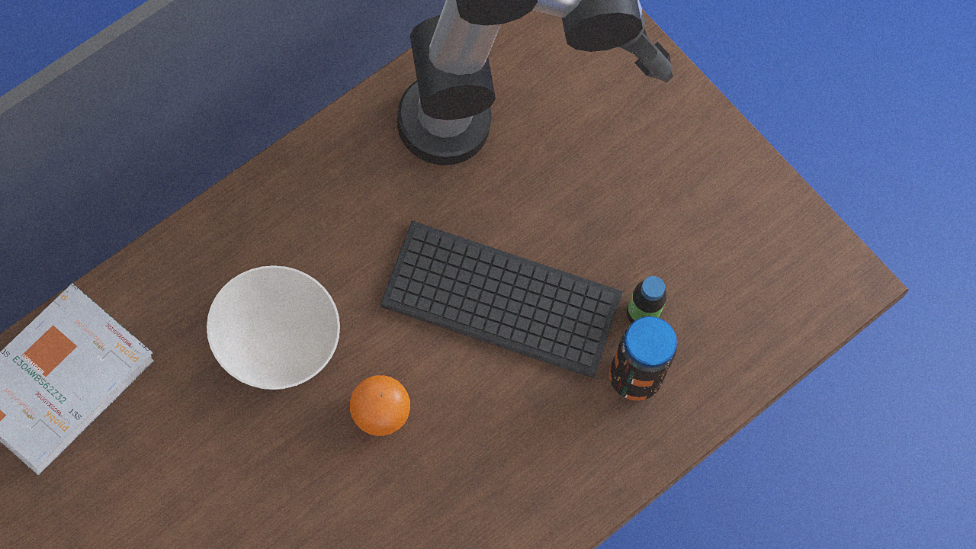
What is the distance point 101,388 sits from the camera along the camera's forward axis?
2858 millimetres

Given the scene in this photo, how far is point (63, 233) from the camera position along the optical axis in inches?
126.23

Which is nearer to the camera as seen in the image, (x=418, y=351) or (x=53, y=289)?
(x=418, y=351)

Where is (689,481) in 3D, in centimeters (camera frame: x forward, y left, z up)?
(382.6, -34.7, -35.6)

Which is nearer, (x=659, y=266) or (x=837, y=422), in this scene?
(x=659, y=266)

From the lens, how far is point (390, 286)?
116.84 inches

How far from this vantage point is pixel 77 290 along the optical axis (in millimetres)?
2907

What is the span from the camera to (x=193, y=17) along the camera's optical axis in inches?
116.09

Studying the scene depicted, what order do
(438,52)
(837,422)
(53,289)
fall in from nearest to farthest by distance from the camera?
1. (438,52)
2. (53,289)
3. (837,422)

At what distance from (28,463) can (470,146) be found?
727 millimetres

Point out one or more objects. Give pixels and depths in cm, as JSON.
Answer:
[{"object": "keyboard", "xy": [502, 299], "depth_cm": 297.2}, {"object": "bowl", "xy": [273, 327], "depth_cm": 294.0}]

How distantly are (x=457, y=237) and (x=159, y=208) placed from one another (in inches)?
23.44

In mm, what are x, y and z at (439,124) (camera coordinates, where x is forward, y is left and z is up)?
(3006, 65, 202)

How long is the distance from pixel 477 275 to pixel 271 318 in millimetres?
282

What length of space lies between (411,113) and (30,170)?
0.519 m

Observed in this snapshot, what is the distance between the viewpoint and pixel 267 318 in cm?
294.4

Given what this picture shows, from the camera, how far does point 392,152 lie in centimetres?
306.0

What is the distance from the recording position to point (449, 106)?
2916 millimetres
